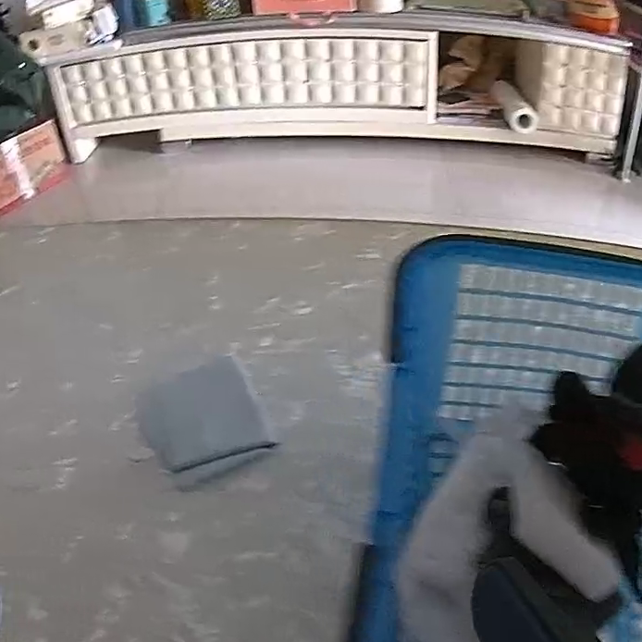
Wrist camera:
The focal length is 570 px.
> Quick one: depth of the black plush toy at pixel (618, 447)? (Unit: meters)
0.186
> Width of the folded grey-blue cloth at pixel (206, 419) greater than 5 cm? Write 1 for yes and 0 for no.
1
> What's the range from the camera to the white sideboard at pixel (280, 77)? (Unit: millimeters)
1362
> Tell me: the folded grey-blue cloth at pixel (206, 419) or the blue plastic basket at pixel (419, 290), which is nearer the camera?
blue plastic basket
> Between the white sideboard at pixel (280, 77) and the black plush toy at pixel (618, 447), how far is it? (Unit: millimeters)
1481
